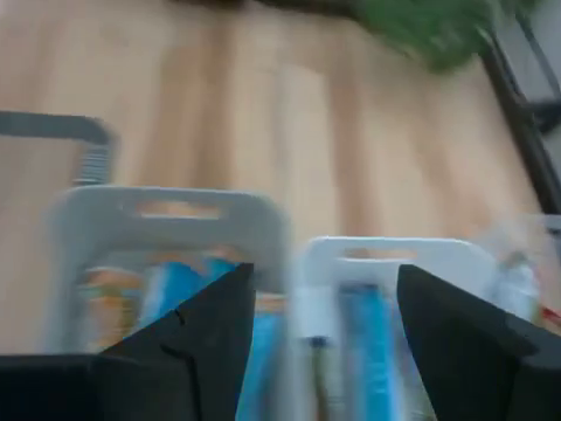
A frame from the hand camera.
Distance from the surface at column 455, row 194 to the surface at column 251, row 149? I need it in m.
0.204
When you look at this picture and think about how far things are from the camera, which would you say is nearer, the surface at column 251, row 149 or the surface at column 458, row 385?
surface at column 458, row 385
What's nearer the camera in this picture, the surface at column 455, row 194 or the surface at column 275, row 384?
surface at column 275, row 384
